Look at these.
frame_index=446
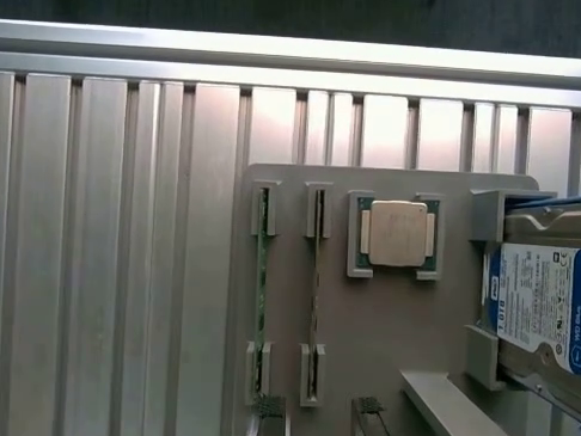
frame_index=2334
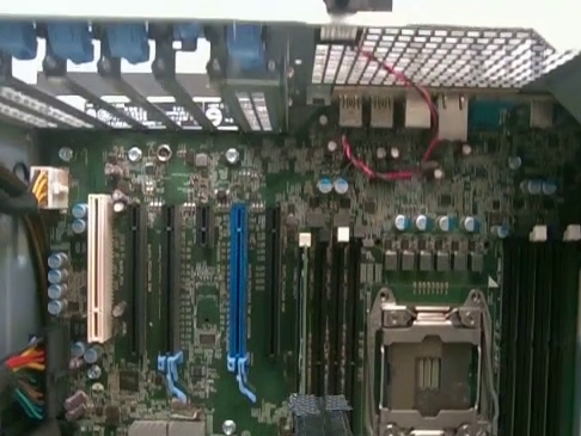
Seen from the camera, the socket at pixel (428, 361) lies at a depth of twenty-nine centimetres.
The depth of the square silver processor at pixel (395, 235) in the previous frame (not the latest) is thirty-one centimetres.
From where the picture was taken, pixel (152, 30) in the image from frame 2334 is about seventeen centimetres away.
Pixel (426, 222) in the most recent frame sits twenty-nine centimetres from the camera.
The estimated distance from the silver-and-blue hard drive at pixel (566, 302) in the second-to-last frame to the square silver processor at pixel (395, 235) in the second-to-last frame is eleven centimetres.
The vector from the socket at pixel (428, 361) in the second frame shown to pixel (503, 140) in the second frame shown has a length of fourteen centimetres.
